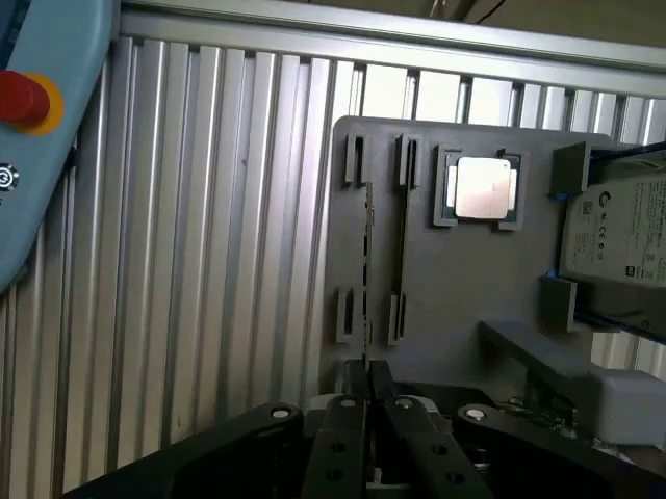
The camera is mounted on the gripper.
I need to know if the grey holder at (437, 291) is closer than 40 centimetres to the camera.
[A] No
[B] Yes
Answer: B
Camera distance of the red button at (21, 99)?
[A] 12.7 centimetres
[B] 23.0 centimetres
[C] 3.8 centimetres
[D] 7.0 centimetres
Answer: B
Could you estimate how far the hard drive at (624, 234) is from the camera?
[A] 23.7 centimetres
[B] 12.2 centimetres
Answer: A
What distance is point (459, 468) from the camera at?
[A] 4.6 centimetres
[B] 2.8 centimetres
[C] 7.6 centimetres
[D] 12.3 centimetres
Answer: C
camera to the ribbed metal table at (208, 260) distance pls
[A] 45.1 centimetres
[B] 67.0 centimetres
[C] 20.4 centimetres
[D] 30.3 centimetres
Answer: D
